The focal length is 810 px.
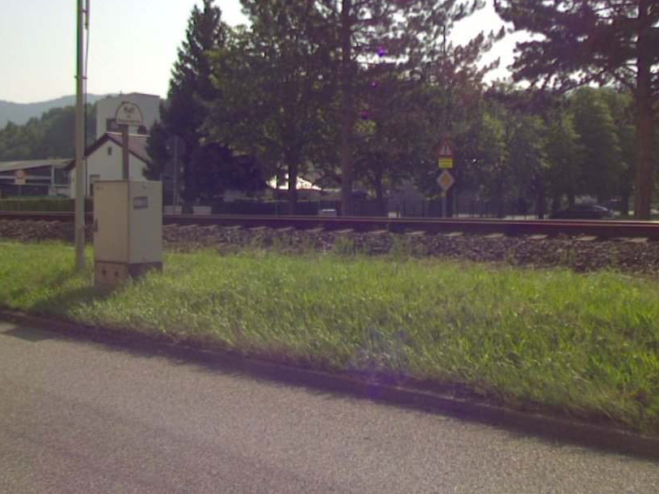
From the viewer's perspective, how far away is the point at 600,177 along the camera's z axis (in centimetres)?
6735

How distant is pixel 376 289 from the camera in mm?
7628

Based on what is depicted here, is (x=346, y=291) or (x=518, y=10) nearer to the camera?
(x=346, y=291)

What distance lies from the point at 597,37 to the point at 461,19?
10.8 m

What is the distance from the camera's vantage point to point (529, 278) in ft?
24.8

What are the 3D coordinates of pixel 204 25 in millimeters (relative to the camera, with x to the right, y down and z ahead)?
(-7553, -13049, 48306)

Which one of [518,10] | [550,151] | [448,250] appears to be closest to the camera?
[448,250]

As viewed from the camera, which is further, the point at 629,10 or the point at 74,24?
the point at 629,10

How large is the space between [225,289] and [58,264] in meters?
4.40

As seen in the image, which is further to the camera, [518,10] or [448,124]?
[448,124]

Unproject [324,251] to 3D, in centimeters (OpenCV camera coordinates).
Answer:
(-7, 5, 1118)

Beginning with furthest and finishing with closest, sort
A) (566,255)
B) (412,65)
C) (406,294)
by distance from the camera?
1. (412,65)
2. (566,255)
3. (406,294)

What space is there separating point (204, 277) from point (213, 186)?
124 feet

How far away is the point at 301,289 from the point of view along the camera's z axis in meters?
7.90

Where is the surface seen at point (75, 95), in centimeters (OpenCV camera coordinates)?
(-354, -206, 1116)

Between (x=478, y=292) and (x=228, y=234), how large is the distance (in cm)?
741

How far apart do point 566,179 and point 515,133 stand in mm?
9711

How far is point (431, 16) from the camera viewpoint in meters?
31.0

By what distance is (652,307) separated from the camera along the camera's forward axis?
593 cm

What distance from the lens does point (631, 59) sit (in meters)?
20.0

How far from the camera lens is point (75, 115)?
11.2 m

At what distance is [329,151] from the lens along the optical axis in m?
37.8

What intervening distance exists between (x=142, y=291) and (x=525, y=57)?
16.3 metres
